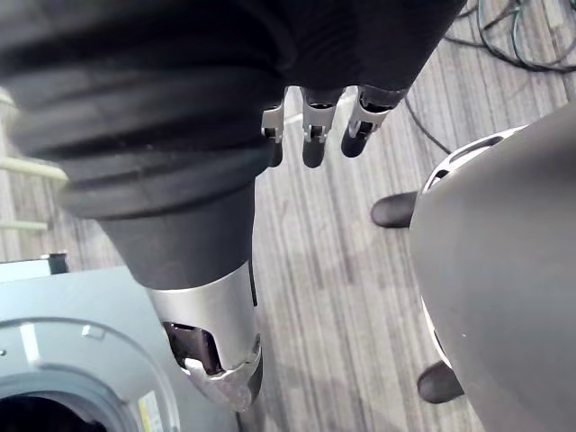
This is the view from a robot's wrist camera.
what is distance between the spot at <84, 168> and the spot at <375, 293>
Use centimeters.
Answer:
Just about 57.7cm.
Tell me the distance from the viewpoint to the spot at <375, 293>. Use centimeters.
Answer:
55.5cm or so.
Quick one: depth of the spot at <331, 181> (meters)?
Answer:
About 0.581m from the camera.
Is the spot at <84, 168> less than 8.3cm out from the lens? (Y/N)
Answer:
Y
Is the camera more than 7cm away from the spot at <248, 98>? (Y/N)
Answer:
N
